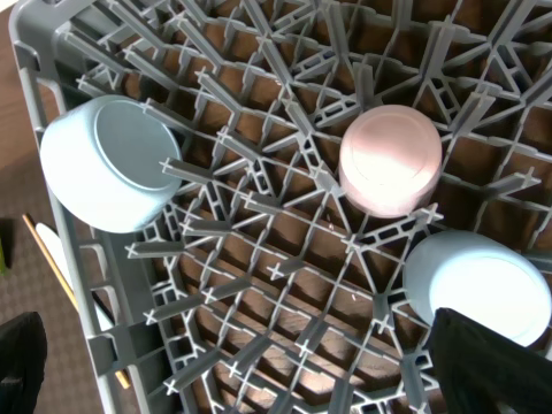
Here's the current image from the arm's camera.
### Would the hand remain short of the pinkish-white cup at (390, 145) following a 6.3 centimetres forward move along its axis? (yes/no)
Yes.

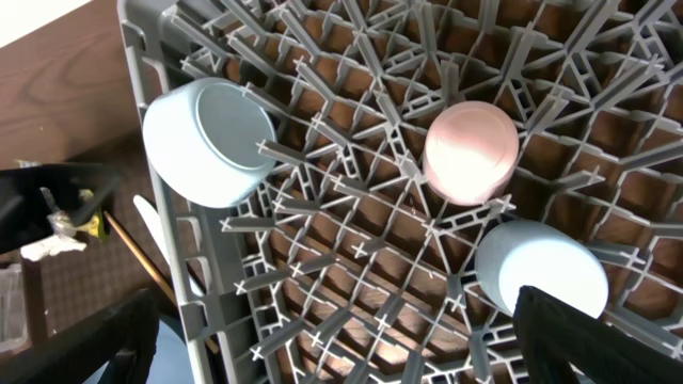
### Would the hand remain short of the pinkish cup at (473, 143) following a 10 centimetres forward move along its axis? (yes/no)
Yes.

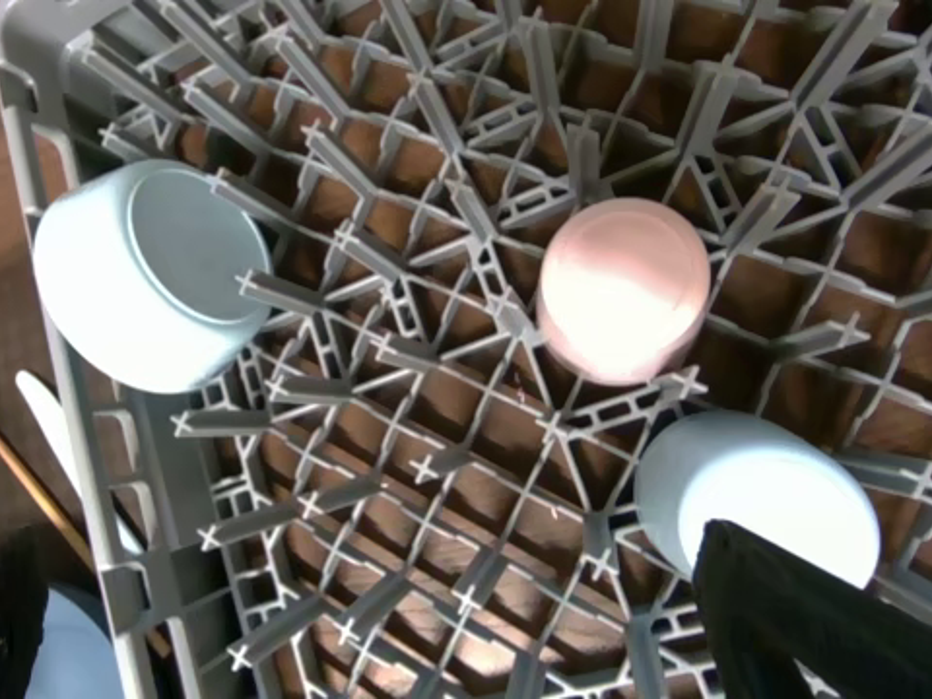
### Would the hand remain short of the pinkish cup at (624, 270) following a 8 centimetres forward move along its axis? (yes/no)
Yes.

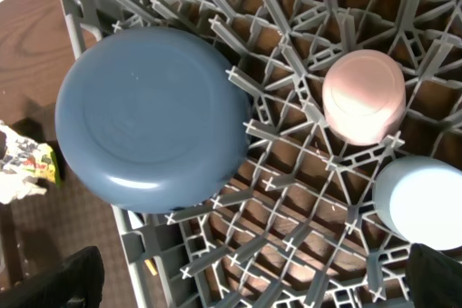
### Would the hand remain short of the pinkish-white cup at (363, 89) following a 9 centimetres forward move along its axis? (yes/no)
Yes.

